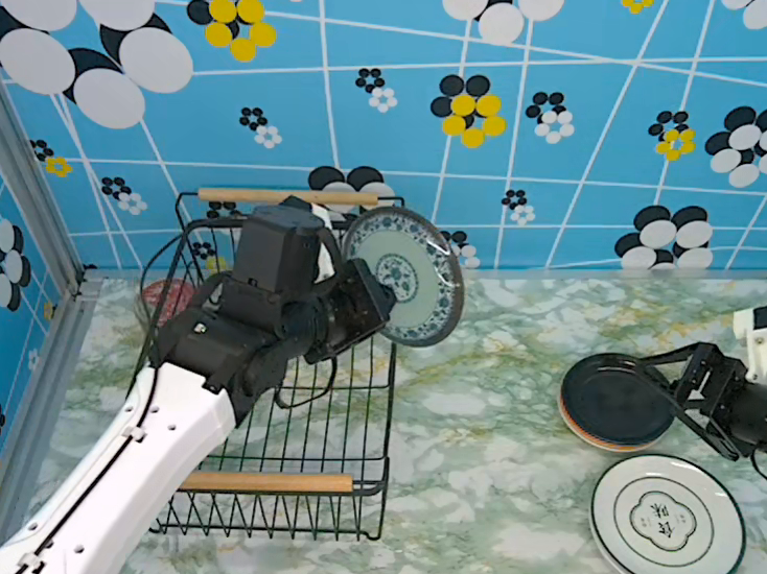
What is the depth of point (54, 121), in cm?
105.0
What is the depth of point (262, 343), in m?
0.556
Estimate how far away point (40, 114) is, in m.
1.050
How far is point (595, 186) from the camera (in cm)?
114.7
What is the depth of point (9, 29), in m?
0.952
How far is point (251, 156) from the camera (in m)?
1.100
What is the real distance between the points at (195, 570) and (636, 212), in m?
0.817
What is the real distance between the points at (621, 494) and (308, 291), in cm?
53.5
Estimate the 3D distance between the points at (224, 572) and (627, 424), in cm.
54.6
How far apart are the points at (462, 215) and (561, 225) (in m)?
0.159
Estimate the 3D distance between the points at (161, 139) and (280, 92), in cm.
18.9
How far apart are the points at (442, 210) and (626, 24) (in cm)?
36.2
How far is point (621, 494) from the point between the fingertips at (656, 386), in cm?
18.5
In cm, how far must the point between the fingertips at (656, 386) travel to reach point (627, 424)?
19.3
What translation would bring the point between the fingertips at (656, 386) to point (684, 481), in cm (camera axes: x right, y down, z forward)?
7.8, 12.5, 12.5
